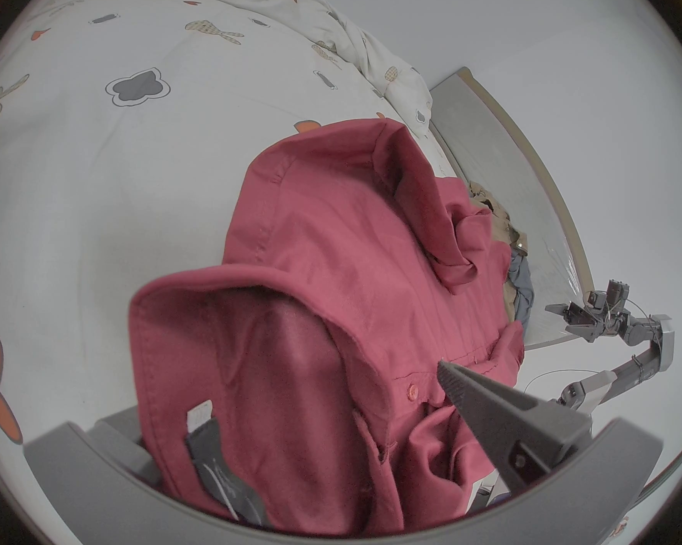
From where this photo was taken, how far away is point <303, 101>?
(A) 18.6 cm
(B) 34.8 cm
(A) 18.6 cm
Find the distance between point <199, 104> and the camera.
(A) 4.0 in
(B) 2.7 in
(A) 4.0 in
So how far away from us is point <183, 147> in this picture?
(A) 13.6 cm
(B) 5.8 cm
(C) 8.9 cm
(C) 8.9 cm
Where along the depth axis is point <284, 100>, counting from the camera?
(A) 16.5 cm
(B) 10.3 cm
(A) 16.5 cm
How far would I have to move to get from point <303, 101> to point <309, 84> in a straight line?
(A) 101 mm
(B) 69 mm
(B) 69 mm
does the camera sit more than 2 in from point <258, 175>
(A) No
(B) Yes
(B) Yes
